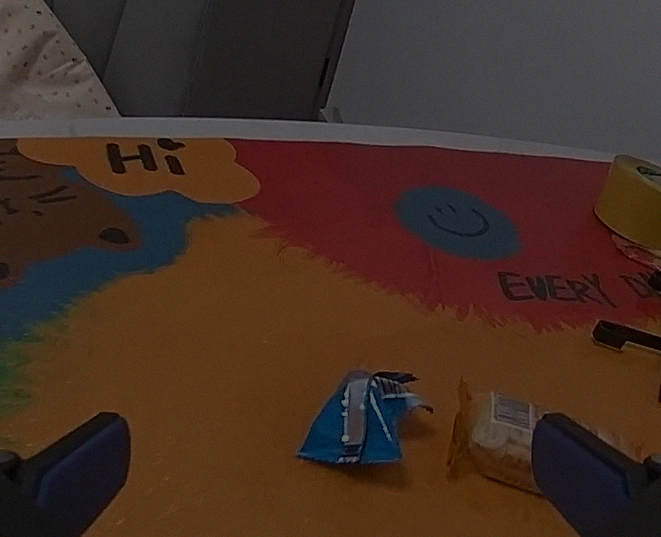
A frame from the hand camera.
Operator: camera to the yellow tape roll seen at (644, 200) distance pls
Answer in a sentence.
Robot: The depth is 49 cm.
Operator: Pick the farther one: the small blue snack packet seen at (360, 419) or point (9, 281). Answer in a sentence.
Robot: The farther one is point (9, 281).
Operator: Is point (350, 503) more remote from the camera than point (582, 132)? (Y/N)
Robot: N
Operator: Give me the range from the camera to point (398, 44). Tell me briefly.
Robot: About 168 cm from the camera.
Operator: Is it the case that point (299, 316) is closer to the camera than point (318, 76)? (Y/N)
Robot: Y
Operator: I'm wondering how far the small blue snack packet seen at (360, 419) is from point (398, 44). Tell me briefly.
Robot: Around 157 cm.
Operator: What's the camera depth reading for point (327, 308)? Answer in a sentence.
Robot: Its depth is about 35 cm.
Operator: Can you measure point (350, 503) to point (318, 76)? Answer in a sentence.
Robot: That's roughly 193 cm.
